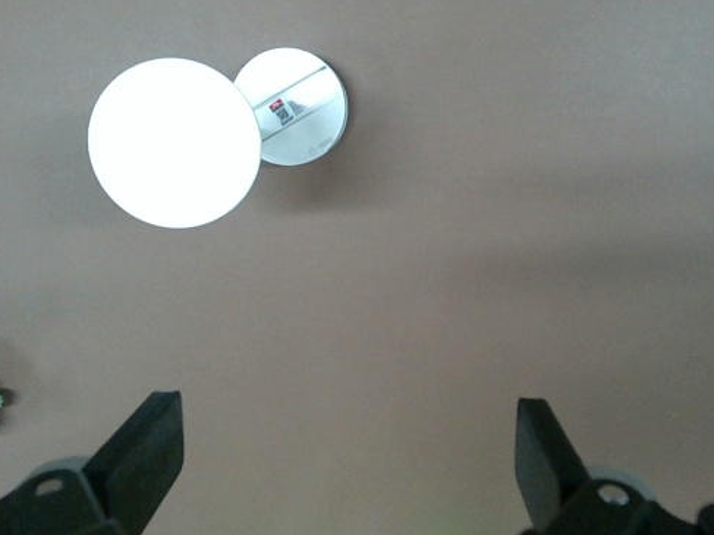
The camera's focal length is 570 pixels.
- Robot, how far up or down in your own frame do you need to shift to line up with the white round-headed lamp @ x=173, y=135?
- up: 97 millimeters
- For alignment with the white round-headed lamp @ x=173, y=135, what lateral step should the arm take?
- left: 137 millimeters
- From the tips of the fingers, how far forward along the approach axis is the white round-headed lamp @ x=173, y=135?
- about 238 millimeters
